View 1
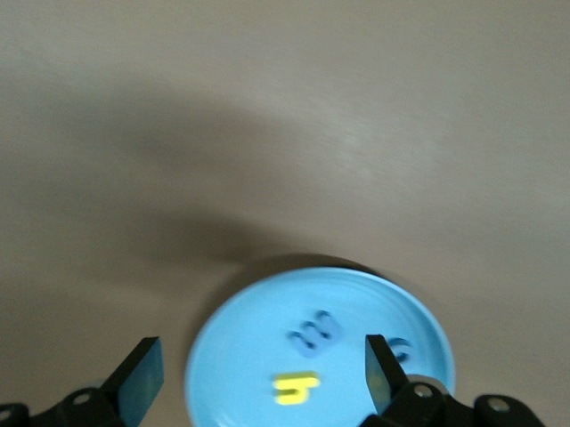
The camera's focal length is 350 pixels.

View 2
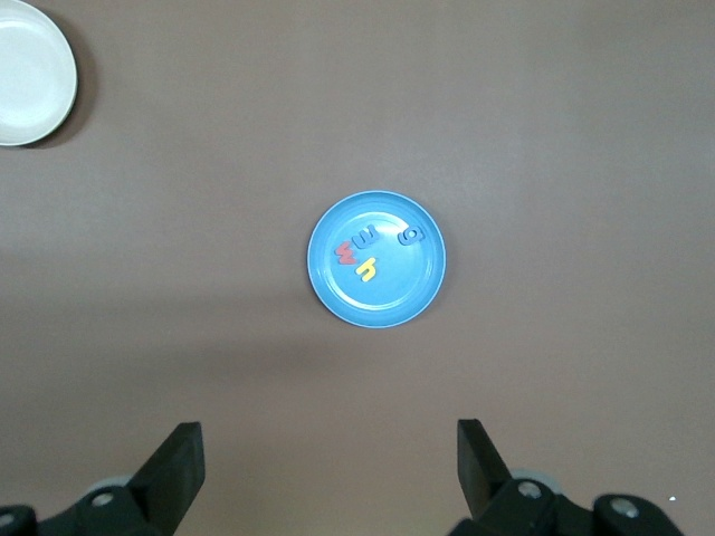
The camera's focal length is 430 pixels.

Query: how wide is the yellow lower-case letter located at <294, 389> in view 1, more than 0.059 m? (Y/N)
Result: N
